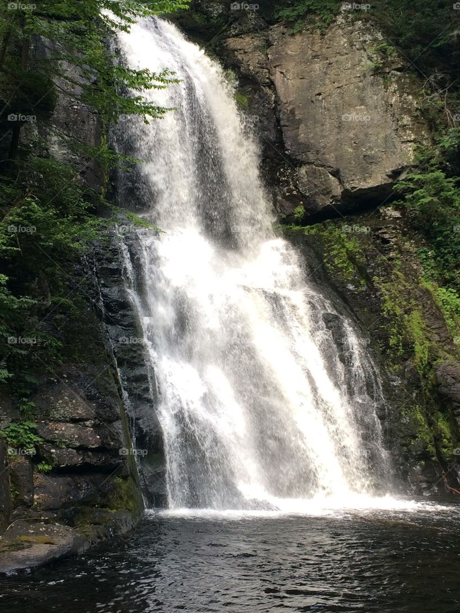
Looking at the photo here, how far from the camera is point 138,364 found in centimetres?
1048

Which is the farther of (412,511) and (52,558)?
(412,511)

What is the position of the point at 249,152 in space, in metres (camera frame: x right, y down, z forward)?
(0.66, -5.18, 18.65)

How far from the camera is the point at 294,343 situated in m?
13.3

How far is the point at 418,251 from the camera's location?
15723mm

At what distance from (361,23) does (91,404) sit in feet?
53.1

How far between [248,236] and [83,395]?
988 cm

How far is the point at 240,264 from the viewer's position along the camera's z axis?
53.4 ft

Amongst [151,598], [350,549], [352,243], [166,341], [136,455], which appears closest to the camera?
[151,598]

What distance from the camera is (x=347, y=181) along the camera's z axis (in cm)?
1689

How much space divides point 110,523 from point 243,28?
60.8 feet

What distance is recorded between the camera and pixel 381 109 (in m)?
17.3

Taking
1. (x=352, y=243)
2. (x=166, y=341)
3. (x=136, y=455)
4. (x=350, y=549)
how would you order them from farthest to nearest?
(x=352, y=243)
(x=166, y=341)
(x=136, y=455)
(x=350, y=549)

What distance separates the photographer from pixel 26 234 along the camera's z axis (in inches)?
339

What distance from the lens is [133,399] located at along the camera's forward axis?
9962 mm

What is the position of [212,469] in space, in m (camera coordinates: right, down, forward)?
(-0.31, 2.91, 9.94)

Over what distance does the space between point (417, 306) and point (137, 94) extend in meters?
9.98

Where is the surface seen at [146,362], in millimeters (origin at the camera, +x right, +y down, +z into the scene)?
(-1601, 1075, 10627)

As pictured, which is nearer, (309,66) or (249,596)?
(249,596)

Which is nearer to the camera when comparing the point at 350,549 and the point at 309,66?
the point at 350,549

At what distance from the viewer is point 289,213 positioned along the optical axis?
17852mm

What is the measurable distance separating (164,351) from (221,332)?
5.34ft

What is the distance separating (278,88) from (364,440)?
12.6m
